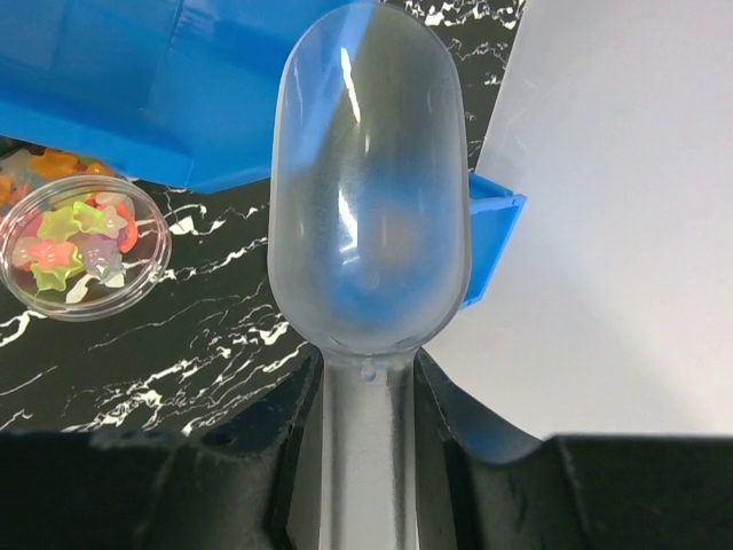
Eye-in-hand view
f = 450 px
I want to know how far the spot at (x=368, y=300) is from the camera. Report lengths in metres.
Approximately 0.114 metres.
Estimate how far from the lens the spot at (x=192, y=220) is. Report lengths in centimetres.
About 34.7 centimetres from the camera.
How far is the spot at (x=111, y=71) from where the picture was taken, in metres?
It's 0.250 metres away.
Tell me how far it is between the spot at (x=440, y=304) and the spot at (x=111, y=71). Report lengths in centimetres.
They're about 24.3 centimetres apart.
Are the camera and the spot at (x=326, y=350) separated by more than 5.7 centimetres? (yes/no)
yes
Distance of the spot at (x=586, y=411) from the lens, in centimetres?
The depth is 66.6 centimetres.
